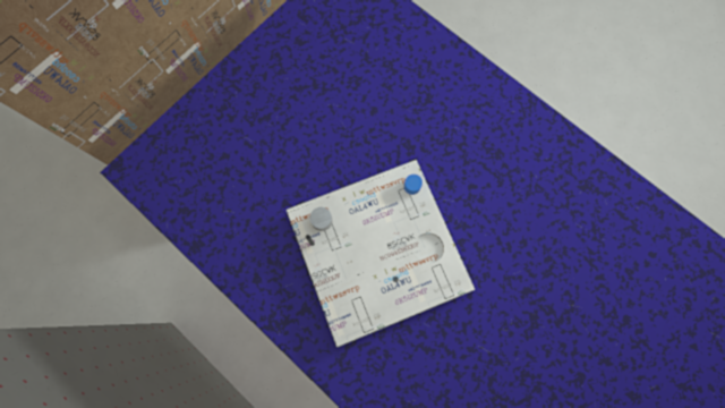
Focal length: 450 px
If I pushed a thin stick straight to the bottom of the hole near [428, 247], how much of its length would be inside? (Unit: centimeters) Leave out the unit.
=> 0.8
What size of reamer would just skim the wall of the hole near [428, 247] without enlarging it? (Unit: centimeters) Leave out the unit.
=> 4.2
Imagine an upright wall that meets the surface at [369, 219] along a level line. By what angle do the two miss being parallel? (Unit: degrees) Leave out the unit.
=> 90
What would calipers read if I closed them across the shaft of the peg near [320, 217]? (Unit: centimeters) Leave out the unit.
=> 2.9
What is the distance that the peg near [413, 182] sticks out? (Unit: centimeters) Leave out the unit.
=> 2.1
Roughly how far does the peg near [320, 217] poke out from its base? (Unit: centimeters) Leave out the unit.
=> 2.2
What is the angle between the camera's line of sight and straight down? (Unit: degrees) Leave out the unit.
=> 14
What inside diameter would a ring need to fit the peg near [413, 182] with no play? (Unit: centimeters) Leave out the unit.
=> 2.4
